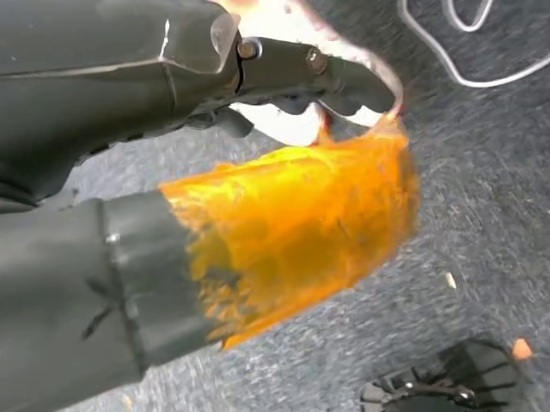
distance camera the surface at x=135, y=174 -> 874 mm
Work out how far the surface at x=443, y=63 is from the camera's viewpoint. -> 577 mm
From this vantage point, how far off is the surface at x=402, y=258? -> 567 mm
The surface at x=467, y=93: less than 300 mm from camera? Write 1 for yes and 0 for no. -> 0
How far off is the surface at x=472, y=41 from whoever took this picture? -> 559 mm
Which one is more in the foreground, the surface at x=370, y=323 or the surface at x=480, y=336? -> the surface at x=480, y=336
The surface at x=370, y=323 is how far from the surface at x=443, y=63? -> 430 mm
